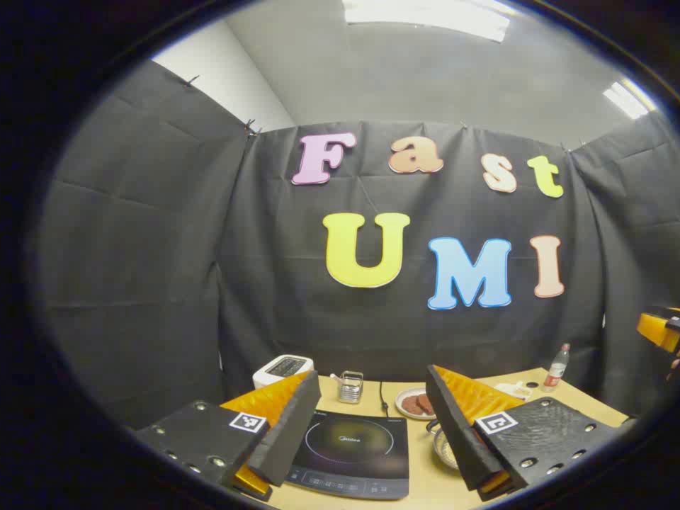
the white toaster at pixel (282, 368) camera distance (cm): 58.6
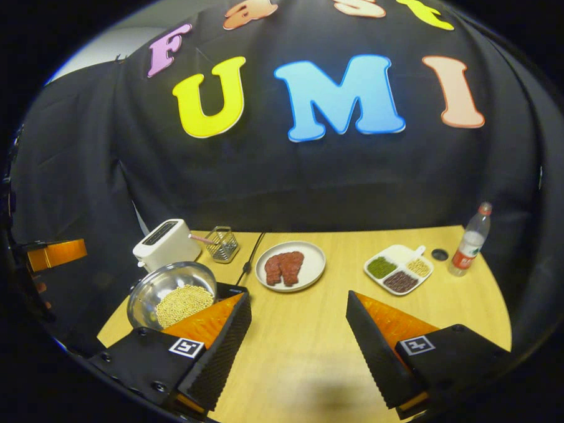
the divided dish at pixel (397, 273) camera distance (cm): 41.5
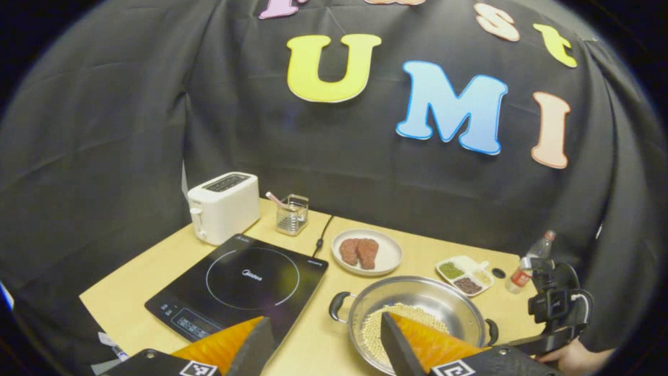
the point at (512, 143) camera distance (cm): 62.9
